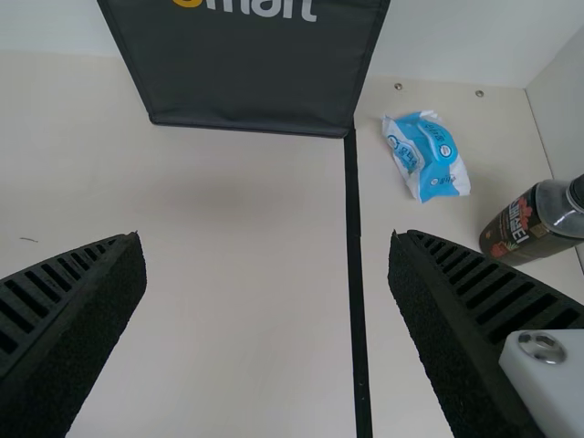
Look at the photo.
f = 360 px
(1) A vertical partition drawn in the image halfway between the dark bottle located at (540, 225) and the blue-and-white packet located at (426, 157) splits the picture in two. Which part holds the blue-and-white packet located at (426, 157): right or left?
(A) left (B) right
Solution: A
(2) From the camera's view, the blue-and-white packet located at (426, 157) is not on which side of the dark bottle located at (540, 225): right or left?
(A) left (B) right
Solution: B
